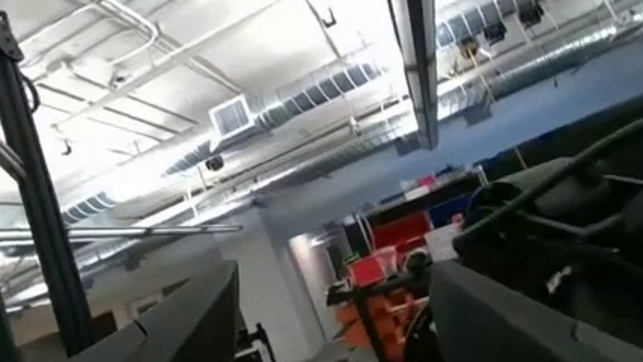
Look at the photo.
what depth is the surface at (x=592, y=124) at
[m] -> 4.579 metres.
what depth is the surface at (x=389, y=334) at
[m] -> 2.314 metres.
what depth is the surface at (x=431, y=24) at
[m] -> 2.408 metres.
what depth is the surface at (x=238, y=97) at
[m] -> 3.989 metres.
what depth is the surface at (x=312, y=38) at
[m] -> 3.663 metres.
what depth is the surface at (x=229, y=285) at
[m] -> 0.087 metres.
